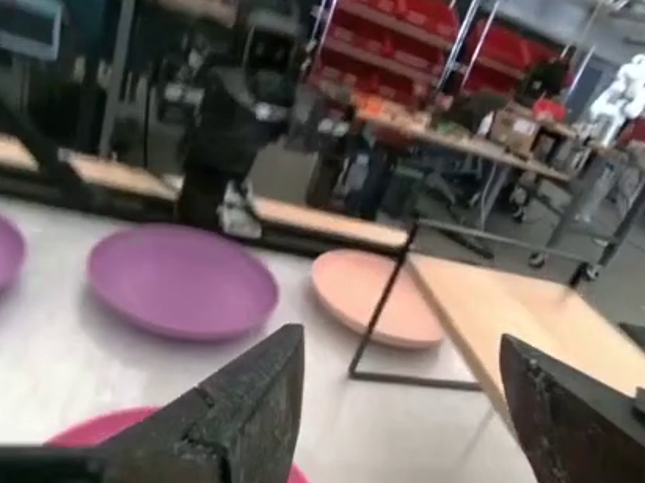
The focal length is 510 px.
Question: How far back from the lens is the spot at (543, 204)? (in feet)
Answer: 13.7 ft

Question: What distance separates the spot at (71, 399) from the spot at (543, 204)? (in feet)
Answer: 14.2 ft

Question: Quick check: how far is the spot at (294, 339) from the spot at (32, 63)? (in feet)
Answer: 8.9 ft

